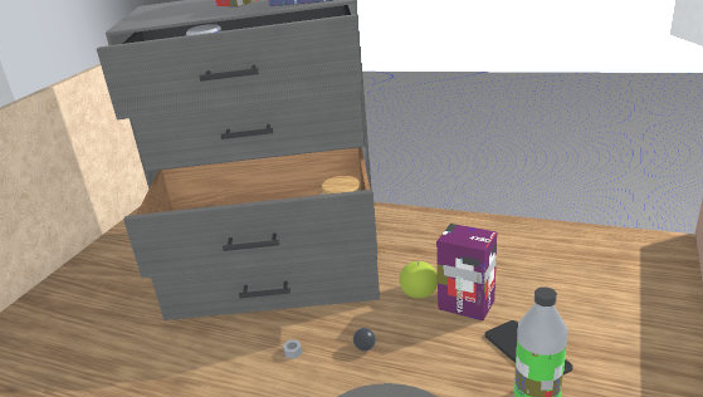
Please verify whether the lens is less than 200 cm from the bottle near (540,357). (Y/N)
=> Y
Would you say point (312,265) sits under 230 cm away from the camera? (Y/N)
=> Y
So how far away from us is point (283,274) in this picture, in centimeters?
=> It's about 121.2 cm away.
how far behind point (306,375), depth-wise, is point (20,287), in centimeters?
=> by 29.2 cm
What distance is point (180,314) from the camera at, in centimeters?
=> Approximately 124.3 cm.
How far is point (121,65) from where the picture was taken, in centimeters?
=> Approximately 106.2 cm.
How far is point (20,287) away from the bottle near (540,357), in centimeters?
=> About 115.1 cm apart.
